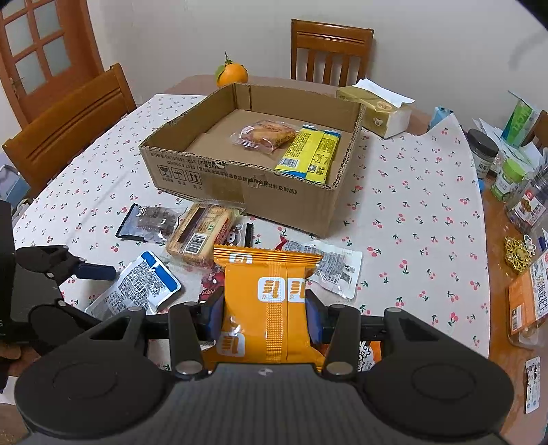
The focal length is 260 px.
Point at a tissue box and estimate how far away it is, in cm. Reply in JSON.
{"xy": [380, 110], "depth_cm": 38.6}
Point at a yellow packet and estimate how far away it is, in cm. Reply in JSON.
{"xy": [312, 154], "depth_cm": 33.4}
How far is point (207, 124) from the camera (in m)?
0.409
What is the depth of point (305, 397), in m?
0.046
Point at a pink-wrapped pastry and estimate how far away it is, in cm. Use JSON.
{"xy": [264, 135], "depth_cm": 35.2}
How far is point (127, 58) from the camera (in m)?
1.350
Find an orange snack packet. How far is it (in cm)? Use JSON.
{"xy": [271, 291], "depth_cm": 13.0}
